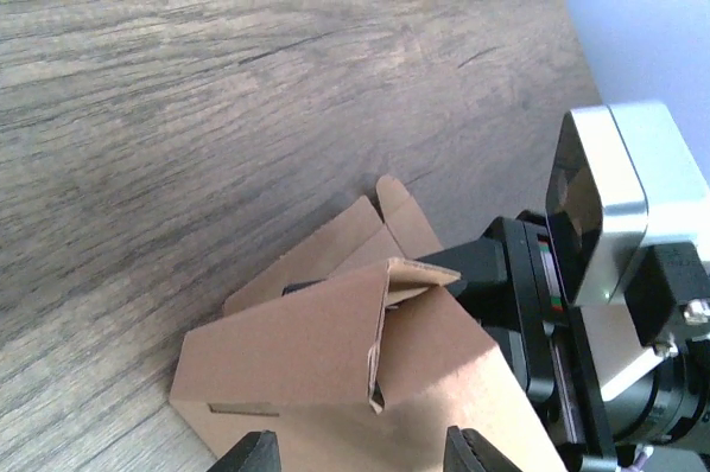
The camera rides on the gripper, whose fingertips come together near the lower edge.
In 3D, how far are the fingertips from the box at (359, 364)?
~2.0 cm.

